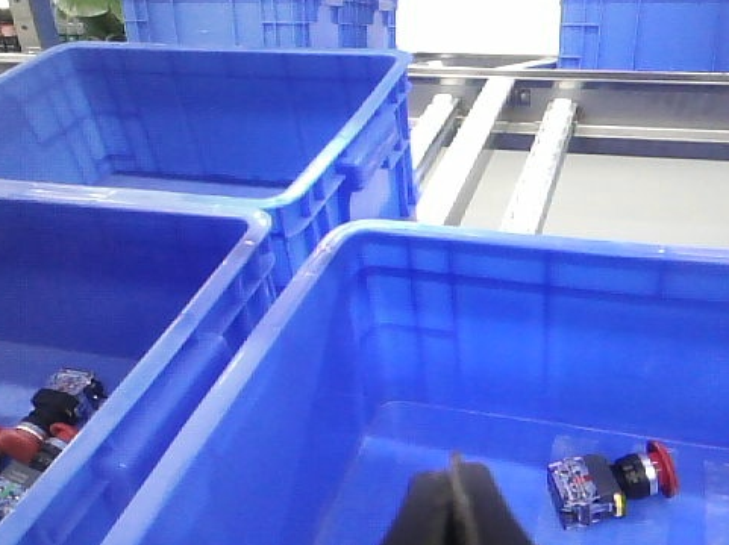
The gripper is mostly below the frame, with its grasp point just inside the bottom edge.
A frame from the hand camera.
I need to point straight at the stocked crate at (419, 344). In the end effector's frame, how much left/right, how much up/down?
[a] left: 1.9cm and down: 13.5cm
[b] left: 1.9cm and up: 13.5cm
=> [a]
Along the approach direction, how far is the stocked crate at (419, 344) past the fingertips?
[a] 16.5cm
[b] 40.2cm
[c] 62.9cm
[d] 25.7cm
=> [b]
